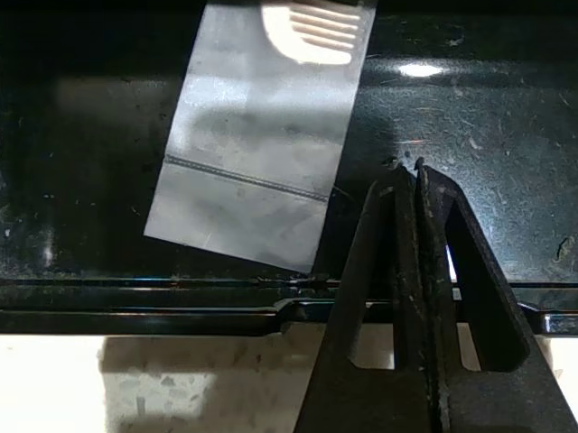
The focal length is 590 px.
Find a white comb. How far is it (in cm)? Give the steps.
Location: (310, 23)
Endpoints: (262, 17), (357, 42)
Size in pixels = √((357 − 262)² + (42 − 17)²) = 98 px
Real size ≈ 2.2 cm
Distance from the camera = focal length × real size ÷ size in pixels = 590 × 2.2 ÷ 98 = 13.2 cm
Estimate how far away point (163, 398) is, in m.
0.143
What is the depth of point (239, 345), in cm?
14.3
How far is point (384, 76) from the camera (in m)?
0.136
